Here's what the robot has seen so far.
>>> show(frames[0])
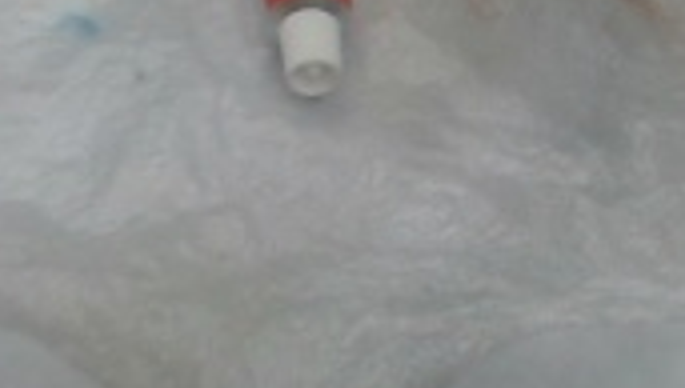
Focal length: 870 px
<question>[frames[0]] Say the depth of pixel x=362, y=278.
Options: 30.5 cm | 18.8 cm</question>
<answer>18.8 cm</answer>
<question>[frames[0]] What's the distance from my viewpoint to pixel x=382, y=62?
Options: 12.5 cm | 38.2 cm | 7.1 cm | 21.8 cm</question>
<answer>21.8 cm</answer>
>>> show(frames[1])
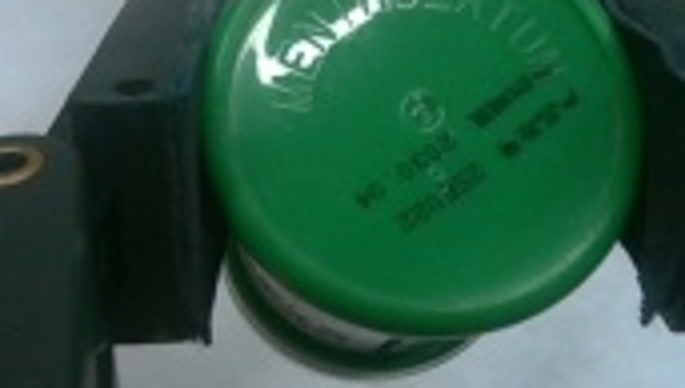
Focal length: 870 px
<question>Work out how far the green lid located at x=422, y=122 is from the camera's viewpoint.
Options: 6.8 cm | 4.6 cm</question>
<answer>6.8 cm</answer>
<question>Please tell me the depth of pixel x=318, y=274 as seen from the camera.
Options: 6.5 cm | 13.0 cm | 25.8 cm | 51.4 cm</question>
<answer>6.5 cm</answer>
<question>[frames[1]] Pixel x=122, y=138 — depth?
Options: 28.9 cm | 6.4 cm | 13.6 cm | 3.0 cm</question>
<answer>6.4 cm</answer>
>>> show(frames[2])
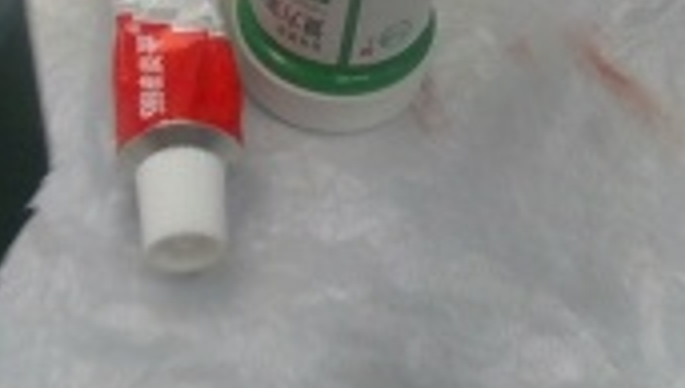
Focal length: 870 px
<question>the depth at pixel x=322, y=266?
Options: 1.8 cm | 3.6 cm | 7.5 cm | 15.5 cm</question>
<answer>15.5 cm</answer>
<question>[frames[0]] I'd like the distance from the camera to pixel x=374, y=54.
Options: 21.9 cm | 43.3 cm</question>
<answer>21.9 cm</answer>
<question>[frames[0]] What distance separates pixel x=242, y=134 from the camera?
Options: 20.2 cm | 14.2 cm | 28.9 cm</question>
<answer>20.2 cm</answer>
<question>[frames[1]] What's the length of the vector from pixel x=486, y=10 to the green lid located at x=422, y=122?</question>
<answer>1.1 cm</answer>
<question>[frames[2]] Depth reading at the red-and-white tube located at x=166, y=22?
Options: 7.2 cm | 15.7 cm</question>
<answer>15.7 cm</answer>
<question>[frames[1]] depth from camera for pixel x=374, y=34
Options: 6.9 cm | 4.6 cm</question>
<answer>6.9 cm</answer>
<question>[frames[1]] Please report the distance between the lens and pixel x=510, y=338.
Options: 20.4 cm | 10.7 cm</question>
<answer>20.4 cm</answer>
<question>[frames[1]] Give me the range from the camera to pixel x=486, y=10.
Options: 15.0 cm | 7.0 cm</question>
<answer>7.0 cm</answer>
